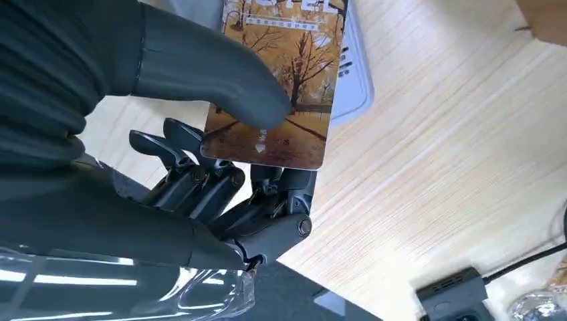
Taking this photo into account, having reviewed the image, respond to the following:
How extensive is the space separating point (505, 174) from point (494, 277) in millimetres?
143

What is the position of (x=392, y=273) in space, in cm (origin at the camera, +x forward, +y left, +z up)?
(31.2, -11.8, -12.0)

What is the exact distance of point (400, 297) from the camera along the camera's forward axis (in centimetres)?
33.5

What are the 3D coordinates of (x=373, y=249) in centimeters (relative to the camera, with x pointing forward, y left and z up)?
(28.7, -8.9, -8.7)

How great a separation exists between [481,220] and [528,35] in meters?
0.17

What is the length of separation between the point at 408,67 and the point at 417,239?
17.6cm

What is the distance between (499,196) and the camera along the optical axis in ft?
0.88

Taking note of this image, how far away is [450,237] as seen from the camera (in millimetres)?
291

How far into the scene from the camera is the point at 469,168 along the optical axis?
0.803 feet

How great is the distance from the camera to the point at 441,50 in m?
0.19

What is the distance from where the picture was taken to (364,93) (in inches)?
7.64

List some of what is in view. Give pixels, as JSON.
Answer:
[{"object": "card", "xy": [281, 87]}]

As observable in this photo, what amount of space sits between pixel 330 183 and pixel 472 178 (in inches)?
5.02

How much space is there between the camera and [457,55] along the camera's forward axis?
0.19 meters

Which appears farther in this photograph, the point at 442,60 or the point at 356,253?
the point at 356,253

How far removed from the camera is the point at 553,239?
1.016 feet

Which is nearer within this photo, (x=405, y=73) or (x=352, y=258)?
(x=405, y=73)
